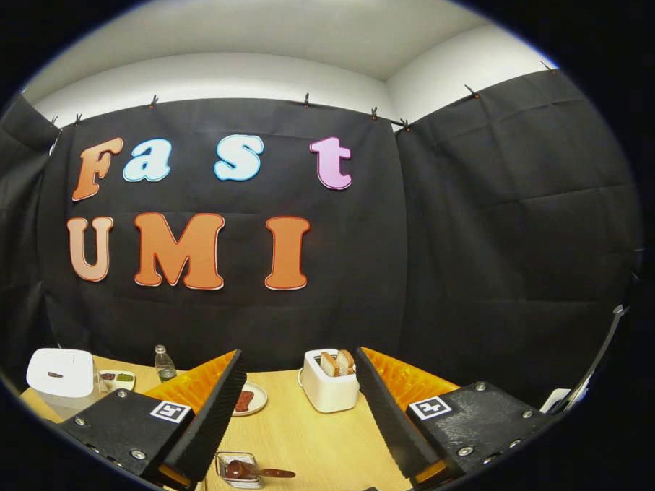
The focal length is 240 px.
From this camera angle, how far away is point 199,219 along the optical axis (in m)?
0.749

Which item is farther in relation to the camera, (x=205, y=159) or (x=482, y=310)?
(x=205, y=159)

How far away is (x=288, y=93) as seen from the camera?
1095mm

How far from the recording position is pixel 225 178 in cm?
78.8

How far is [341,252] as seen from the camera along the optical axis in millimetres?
935

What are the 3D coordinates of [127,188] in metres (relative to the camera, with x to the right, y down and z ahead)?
(-0.785, -0.272, 0.643)

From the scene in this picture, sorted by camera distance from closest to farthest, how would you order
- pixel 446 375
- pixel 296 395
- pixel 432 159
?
pixel 296 395 → pixel 446 375 → pixel 432 159

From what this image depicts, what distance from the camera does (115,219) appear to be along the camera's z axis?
624mm

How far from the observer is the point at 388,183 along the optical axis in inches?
39.75

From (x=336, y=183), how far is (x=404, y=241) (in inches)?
16.52

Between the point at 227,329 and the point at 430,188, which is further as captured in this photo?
the point at 430,188

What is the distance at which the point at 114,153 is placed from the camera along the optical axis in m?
0.606

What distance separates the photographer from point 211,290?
0.761 metres

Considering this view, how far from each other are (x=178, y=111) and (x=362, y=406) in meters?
1.450

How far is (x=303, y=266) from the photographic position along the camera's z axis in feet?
2.886

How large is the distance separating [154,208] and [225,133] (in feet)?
1.468

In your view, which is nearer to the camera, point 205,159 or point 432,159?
point 205,159

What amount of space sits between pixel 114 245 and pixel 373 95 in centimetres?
195.3

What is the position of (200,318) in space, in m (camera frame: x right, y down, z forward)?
(-0.471, 0.313, 0.740)

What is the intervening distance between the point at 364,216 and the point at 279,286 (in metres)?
0.476

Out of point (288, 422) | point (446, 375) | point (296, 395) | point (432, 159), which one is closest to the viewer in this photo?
point (288, 422)

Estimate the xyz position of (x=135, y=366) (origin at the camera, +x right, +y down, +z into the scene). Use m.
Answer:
(-0.744, 0.556, 0.559)

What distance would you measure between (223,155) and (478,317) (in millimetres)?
1149
